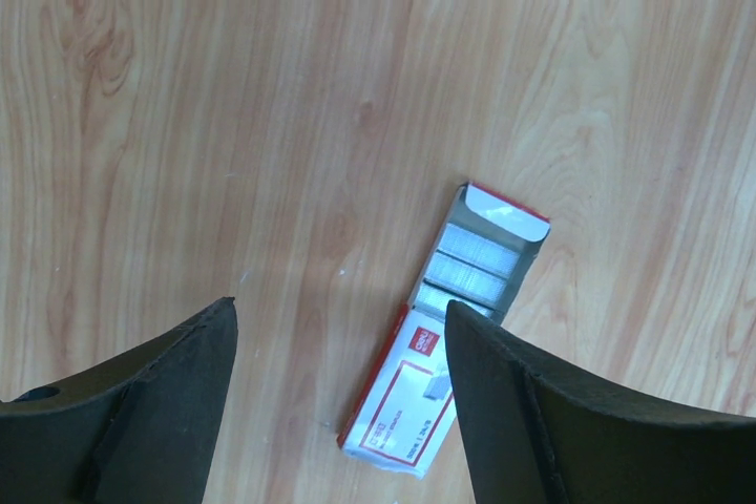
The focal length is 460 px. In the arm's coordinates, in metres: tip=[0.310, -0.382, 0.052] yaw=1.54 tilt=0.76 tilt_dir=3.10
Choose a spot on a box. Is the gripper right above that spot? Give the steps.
Box: at (491, 235)
Spot straight below the gripper: (338, 286)
Offset right in the picture ≈ 0.061 m
Offset up in the picture ≈ 0.023 m
Picture right, in the arm's axes = (cos(yaw), sin(yaw)) = (cos(1.54), sin(1.54)) = (0.031, 1.000)
Picture up, in the arm's axes = (-sin(yaw), cos(yaw)) = (-1.000, 0.031)
Move = offset right × picture right + offset up × picture up = 0.061 × (0.031, 1.000) + 0.023 × (-1.000, 0.031) = (-0.021, 0.062) m
Target = tip + move = (0.310, -0.382) + (-0.021, 0.062) = (0.289, -0.320) m
Distance to move = √((-0.021)² + 0.062²) = 0.065 m
Lined up (within 0.02 m)? 0.065 ≥ 0.02, so no
